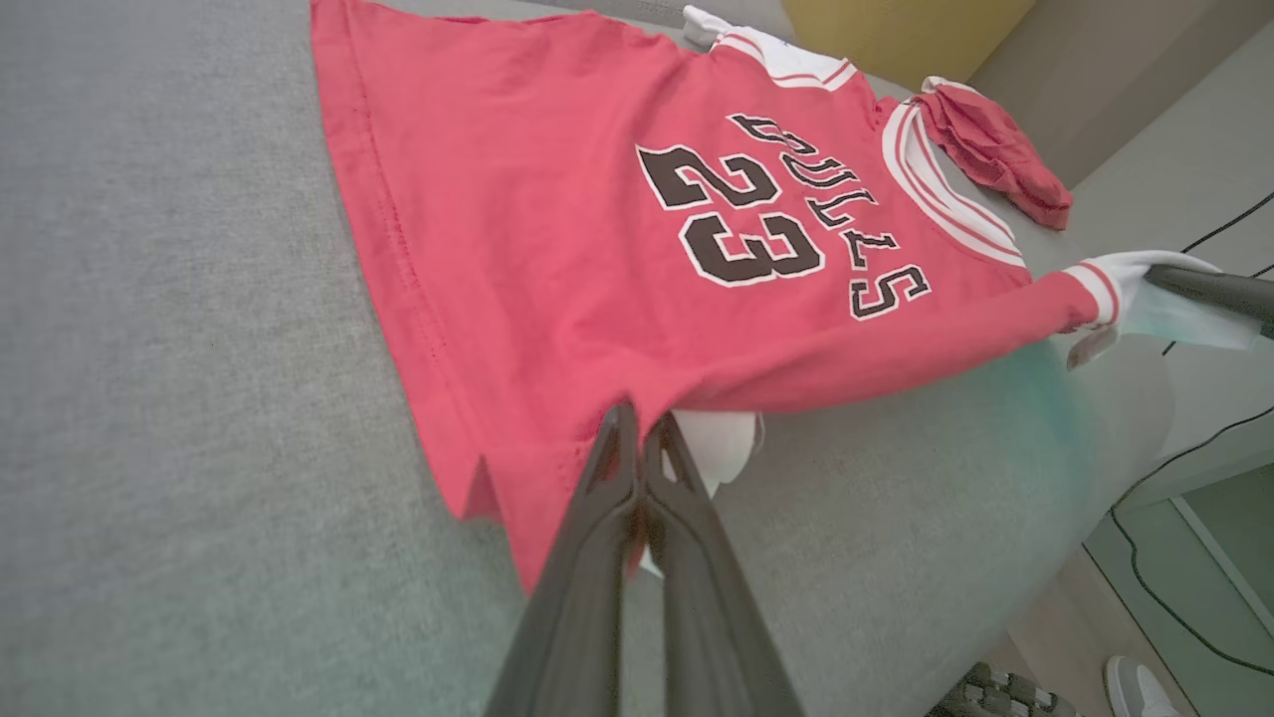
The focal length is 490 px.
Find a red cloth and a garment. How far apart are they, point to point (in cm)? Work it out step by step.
Red cloth: pixel (970, 125), depth ~ 44.7 cm
Garment: pixel (665, 227), depth ~ 22.8 cm
Offset in the image plane ~ 34.5 cm
Depth offset = 44.7 - 22.8 = 21.9 cm
Total distance = sqrt(offset in the image plane**2 + depth offset**2) = sqrt(34.5**2 + 21.9**2) = 40.9 cm
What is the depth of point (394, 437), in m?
0.145
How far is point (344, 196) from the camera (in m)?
0.174
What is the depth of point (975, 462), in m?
0.250
